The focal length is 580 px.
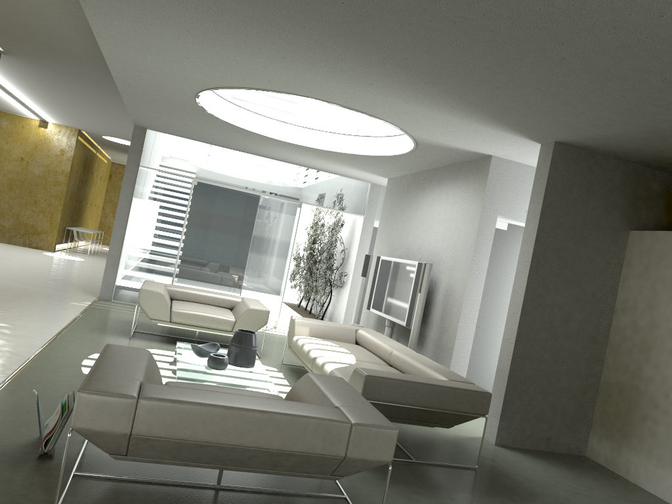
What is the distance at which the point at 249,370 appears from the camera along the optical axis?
513 centimetres

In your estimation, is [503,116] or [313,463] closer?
[313,463]

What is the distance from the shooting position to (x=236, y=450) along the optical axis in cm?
265

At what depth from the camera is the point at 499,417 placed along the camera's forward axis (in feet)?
16.6

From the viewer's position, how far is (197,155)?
30.1 ft

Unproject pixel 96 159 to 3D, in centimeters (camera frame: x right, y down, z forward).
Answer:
(-787, -305, 1914)

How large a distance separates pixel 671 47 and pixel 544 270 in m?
2.49

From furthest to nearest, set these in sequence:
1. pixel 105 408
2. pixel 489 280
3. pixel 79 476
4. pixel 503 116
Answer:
pixel 489 280 → pixel 503 116 → pixel 79 476 → pixel 105 408

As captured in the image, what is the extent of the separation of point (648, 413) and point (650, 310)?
844 millimetres

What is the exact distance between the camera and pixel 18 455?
301cm

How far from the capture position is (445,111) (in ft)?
15.9

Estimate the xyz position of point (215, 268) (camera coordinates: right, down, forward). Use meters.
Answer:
(-1.92, 0.27, 9.27)

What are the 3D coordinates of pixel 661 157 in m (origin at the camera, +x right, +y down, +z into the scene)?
(2.75, -0.80, 4.91)

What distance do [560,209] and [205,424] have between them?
379cm

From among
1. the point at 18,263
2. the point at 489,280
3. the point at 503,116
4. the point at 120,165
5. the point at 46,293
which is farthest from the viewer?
the point at 120,165

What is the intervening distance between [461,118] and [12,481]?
4069mm

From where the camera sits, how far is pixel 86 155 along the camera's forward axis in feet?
56.2

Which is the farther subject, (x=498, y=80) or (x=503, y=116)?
(x=503, y=116)

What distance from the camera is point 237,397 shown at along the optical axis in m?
2.77

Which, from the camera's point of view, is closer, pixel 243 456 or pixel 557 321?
pixel 243 456

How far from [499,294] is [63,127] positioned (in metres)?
13.0

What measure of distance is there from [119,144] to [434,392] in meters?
15.1

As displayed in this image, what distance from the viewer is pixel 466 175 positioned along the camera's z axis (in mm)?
6575
